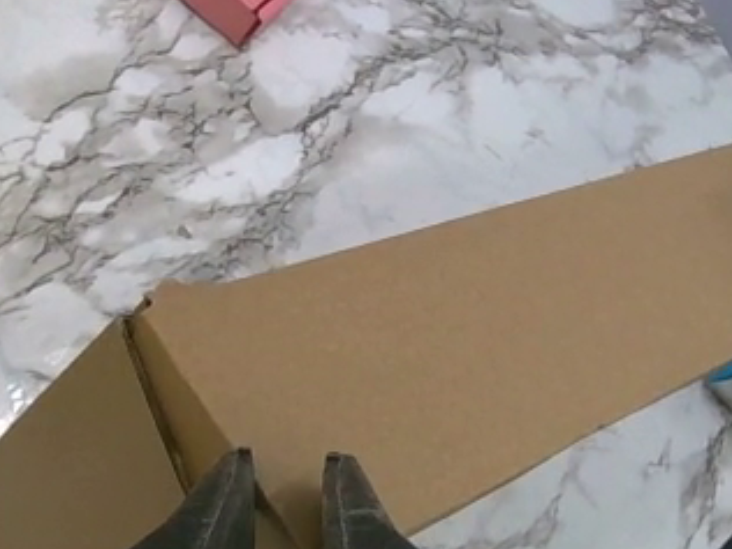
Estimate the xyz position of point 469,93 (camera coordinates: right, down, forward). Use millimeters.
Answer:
(57, -101, 526)

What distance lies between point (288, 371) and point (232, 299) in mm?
19

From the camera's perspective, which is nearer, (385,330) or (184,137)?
(385,330)

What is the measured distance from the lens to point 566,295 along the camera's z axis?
221 mm

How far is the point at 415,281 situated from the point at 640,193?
0.308ft

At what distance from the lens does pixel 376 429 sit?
6.70 inches

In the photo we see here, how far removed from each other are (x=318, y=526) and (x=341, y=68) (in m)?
0.36

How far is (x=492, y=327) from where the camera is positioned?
0.663 feet

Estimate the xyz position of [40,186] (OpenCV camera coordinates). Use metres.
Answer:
(-0.131, -0.035, 0.362)

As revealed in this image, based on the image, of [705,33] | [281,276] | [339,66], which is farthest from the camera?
[705,33]

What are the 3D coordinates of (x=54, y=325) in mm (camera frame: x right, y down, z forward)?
(-120, 20, 343)

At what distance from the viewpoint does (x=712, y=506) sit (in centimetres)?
51.0

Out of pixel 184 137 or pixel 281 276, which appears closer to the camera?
pixel 281 276

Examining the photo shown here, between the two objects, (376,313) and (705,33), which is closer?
(376,313)

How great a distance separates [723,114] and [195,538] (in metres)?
0.65

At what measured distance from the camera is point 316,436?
163mm

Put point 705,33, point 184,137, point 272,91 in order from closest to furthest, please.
point 184,137 → point 272,91 → point 705,33

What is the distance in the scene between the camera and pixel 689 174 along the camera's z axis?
0.28 m

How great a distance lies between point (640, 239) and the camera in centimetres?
24.8

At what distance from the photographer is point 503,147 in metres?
0.53

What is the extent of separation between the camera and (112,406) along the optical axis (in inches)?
7.43

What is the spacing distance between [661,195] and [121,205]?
0.715ft

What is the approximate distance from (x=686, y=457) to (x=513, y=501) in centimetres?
13.7
